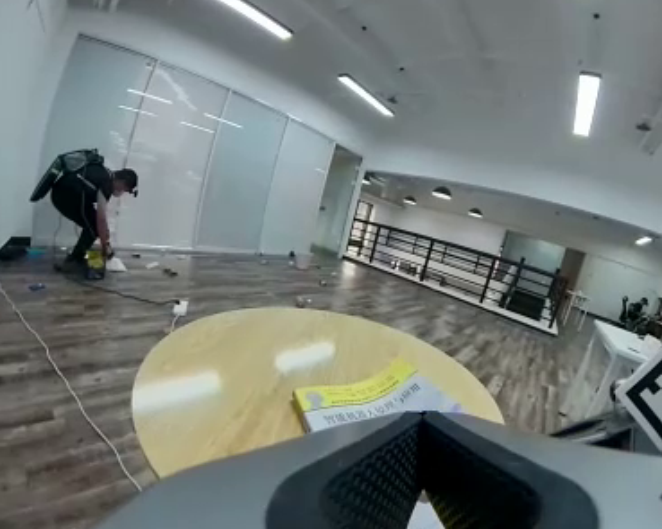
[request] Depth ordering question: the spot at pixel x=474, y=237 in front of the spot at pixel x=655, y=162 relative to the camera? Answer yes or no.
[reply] no
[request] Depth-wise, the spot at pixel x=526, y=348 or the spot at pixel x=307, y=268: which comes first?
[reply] the spot at pixel x=526, y=348
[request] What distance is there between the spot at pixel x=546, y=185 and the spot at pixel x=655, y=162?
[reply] 1.95 meters
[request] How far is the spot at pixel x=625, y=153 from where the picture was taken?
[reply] 2.52 meters
